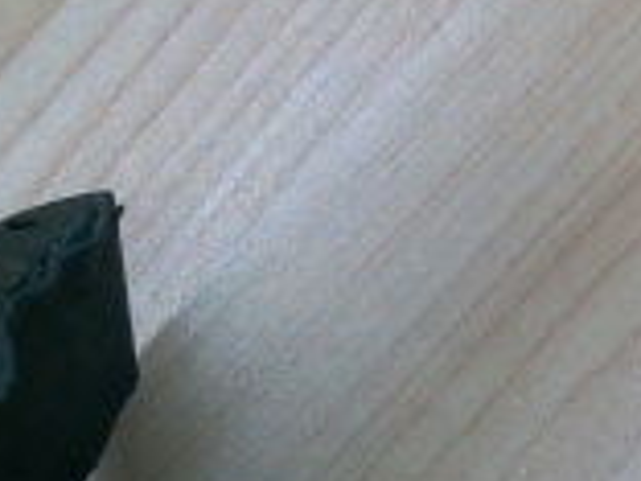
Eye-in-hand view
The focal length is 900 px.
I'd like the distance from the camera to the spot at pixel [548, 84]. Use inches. 4.6in
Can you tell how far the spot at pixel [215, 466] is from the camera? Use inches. 3.9in
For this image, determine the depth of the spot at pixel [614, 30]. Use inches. 4.7in
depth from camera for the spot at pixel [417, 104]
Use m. 0.116m
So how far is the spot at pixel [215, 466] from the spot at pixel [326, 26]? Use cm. 6.0cm
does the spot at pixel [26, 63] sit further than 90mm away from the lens yep
